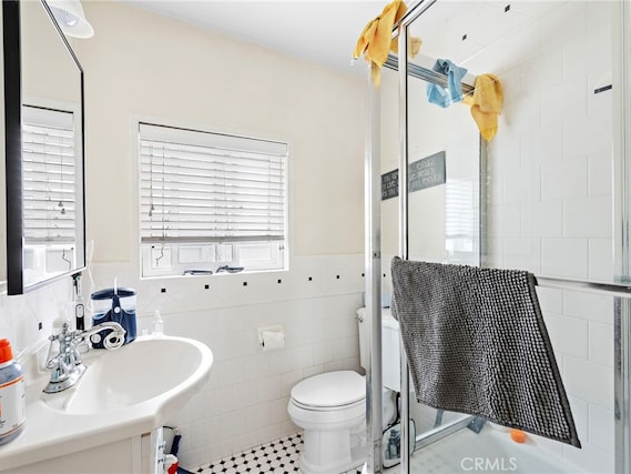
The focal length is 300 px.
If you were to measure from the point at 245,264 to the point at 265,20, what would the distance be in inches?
52.4

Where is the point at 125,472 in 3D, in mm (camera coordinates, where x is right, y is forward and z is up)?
(-419, 679, -520)

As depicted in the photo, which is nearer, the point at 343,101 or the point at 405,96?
the point at 405,96

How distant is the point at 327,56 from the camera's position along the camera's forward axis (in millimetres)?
1877

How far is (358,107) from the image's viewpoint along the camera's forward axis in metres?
2.12

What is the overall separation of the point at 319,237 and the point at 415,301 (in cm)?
118

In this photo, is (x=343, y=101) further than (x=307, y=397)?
Yes

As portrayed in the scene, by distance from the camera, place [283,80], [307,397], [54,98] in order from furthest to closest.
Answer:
[283,80]
[307,397]
[54,98]

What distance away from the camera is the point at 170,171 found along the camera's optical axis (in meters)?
1.64

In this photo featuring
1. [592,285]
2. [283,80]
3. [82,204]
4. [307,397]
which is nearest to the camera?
[592,285]

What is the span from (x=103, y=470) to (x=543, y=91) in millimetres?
1793

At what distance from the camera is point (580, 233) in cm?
107

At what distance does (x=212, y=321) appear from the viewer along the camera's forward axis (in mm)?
1637

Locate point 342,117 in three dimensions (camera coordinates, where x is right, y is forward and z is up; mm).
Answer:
(183, 2063, 816)

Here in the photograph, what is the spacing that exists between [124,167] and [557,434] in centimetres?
181

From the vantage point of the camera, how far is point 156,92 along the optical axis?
1.54 metres

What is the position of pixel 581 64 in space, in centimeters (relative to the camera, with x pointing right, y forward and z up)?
(94, 106, 61)

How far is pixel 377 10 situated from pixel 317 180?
94 cm

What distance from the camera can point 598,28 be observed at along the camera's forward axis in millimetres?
986

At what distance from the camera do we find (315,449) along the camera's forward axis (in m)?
1.53

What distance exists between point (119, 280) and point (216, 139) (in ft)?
2.90

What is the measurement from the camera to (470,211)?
4.44ft
